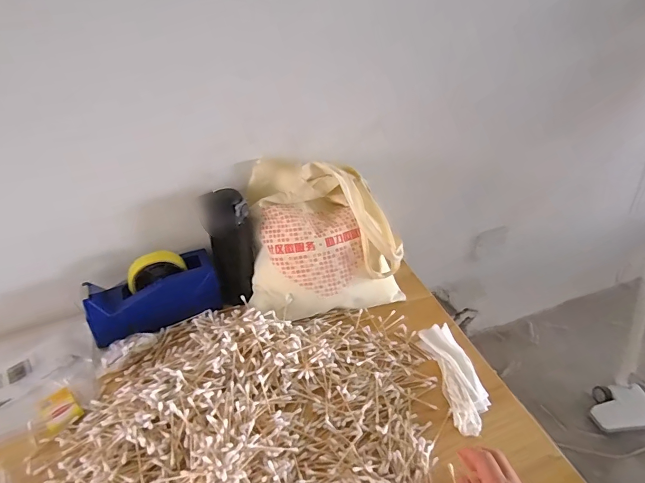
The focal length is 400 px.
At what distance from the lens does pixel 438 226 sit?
4.009ft

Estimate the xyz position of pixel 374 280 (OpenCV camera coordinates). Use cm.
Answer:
(9.2, 7.0, 71.2)

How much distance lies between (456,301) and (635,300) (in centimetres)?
45.4

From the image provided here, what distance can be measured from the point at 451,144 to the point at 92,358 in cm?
98.2

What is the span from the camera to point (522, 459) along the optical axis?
1.794 feet

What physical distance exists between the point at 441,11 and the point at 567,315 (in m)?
0.93

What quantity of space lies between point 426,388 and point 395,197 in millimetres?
730

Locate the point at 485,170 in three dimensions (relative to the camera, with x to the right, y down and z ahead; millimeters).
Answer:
(447, -194, 1101)

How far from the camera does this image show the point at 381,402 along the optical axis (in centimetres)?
58.2

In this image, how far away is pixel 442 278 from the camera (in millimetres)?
1253

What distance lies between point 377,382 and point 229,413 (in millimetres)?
216

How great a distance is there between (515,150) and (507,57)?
0.22 meters

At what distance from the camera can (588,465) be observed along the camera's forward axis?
1.03 m

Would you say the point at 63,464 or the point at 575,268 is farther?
the point at 575,268

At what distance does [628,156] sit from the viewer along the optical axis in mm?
906

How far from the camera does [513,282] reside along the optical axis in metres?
1.17

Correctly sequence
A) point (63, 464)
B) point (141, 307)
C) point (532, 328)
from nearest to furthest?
point (63, 464) < point (141, 307) < point (532, 328)

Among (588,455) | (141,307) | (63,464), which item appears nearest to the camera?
(63,464)

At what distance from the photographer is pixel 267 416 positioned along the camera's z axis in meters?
0.55

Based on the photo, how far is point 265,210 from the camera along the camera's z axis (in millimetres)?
637

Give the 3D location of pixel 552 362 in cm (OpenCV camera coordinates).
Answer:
(69.9, 36.7, 121.9)

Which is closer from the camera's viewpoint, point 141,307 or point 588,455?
point 141,307
